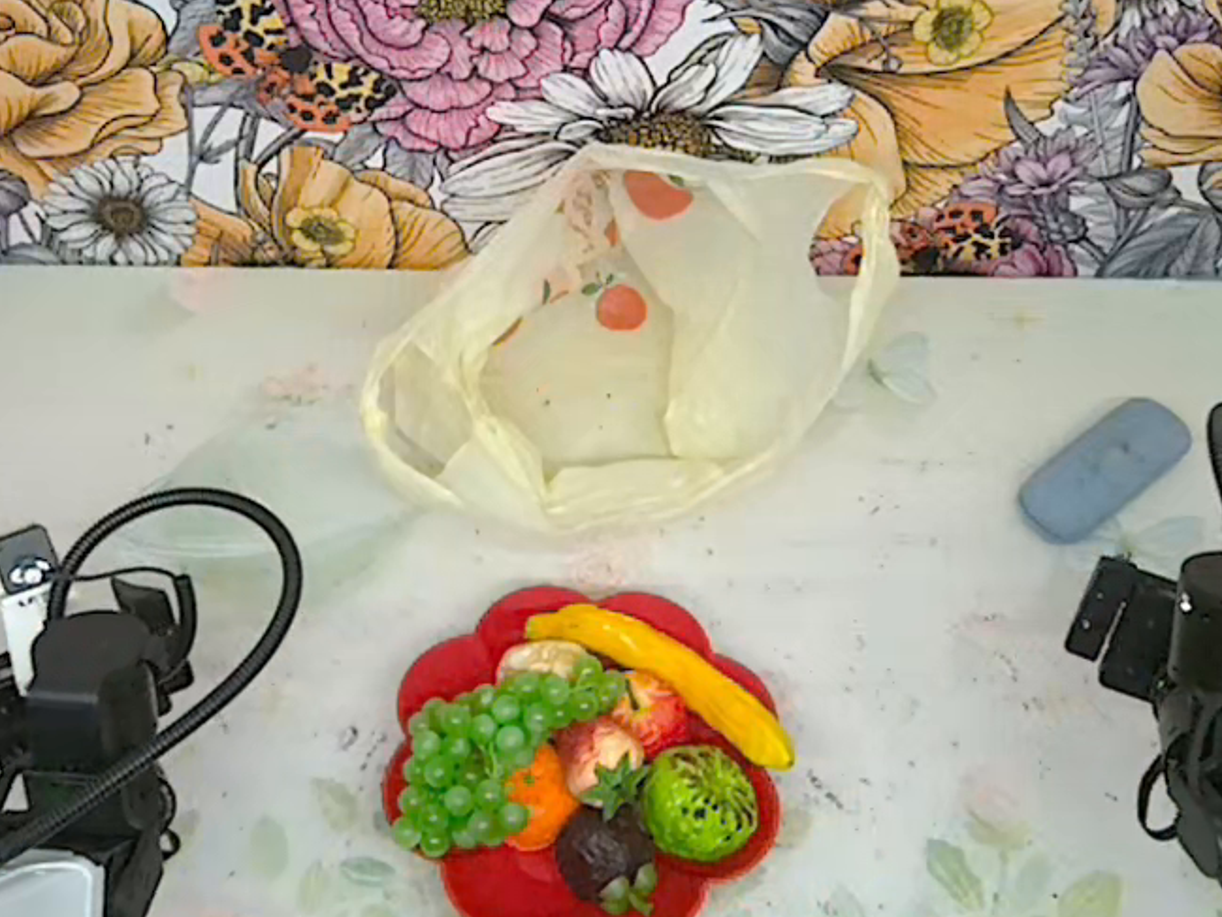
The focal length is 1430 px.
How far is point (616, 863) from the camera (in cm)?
86.0
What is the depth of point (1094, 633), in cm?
84.8
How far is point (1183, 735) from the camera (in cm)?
71.3
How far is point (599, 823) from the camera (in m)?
0.861
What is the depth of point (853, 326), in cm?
102.4
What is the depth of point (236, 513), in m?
0.773
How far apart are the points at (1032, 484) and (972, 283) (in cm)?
25.7
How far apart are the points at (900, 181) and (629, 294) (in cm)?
24.5
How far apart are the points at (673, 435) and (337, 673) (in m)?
0.313
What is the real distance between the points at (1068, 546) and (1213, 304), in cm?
33.8
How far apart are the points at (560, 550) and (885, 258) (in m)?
0.316
